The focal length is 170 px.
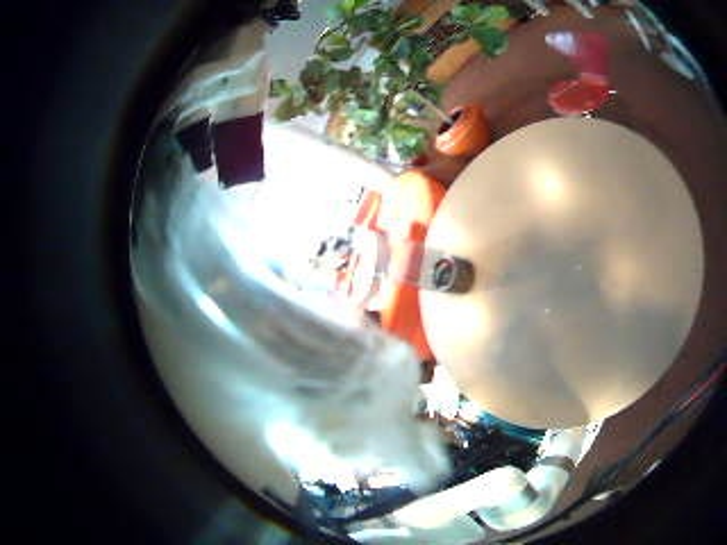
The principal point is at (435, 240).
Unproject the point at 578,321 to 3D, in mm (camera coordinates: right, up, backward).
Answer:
(287, -165, -258)

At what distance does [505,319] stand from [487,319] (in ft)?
0.182

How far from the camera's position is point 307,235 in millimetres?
4444

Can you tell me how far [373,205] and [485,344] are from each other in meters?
3.204

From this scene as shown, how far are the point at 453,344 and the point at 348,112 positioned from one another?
4.051 feet

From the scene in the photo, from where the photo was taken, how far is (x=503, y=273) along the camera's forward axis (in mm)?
438

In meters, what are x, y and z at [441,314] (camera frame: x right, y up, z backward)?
(0.019, -0.260, -0.564)

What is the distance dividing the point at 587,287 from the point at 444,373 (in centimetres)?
55.4

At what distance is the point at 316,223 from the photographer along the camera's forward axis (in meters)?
4.616

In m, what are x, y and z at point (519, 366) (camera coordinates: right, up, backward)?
(0.194, -0.297, -0.314)

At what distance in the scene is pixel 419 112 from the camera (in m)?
2.976

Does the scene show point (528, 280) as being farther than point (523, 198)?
No

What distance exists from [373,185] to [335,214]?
268.9cm

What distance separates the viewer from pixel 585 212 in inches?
12.08

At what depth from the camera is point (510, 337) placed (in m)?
0.362

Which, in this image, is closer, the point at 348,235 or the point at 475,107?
the point at 475,107

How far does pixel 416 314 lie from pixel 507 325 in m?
0.922

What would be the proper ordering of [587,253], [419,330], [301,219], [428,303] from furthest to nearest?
1. [301,219]
2. [419,330]
3. [428,303]
4. [587,253]

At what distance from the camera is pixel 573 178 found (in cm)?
34.2

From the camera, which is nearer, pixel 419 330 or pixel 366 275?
pixel 419 330

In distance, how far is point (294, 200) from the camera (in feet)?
13.354

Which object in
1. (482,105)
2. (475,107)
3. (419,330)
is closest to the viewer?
(419,330)

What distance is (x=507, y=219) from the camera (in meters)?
0.478
